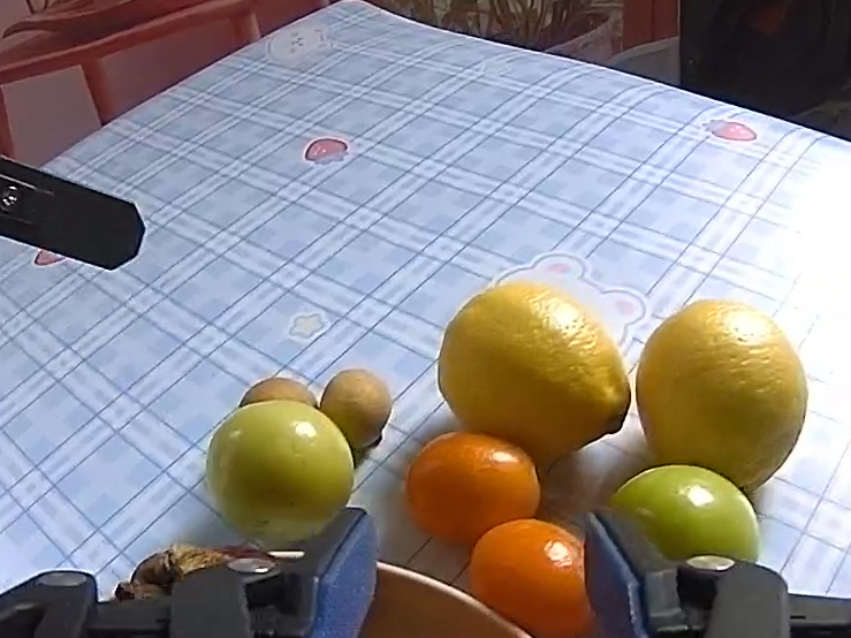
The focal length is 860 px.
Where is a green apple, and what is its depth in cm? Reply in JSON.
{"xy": [279, 461], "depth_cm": 25.0}
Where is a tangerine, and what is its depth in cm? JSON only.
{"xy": [470, 481], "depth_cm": 24.5}
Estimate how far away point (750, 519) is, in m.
0.21
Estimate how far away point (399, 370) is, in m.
0.33
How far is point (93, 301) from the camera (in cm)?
38.0
